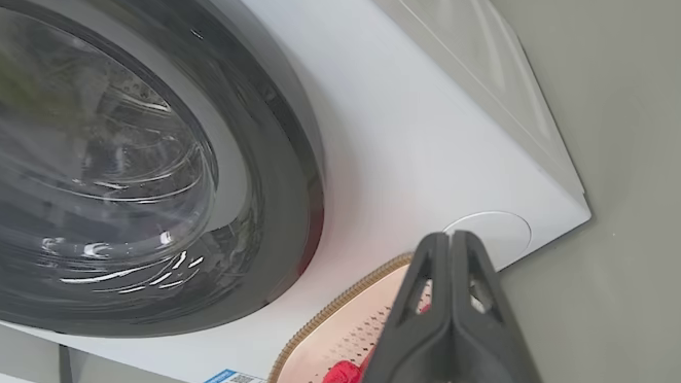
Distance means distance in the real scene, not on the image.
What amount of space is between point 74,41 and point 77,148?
0.383ft

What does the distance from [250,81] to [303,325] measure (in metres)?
0.362

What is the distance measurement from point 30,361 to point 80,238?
1.060m

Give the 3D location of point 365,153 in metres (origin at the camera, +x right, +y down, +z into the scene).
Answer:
(0.022, -0.031, 0.418)

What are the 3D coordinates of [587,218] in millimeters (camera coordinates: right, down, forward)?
(242, 28, 463)

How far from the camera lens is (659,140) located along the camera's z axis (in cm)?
45.9

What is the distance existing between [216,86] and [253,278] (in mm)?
211

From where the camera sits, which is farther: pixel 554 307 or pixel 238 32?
pixel 554 307

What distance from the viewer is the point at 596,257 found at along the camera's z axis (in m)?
0.460

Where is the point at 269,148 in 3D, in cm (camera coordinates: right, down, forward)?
(-4.9, -3.1, 38.0)

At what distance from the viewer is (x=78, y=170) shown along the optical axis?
0.495m

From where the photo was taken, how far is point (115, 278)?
0.551m

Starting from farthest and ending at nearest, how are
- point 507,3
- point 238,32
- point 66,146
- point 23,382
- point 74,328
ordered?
point 23,382, point 507,3, point 74,328, point 66,146, point 238,32

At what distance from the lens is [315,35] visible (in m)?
0.344

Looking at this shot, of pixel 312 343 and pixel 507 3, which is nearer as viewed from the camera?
pixel 312 343

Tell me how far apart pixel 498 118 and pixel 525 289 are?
21.0 centimetres

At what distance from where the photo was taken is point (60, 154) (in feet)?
1.573

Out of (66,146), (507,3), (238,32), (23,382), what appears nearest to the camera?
(238,32)

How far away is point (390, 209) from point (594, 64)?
1.122 feet

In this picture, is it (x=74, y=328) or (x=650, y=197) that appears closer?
(x=650, y=197)

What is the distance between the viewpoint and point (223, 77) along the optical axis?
33.4cm

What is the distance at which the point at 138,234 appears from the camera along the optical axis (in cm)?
53.4

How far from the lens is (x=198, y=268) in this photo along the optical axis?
20.35 inches
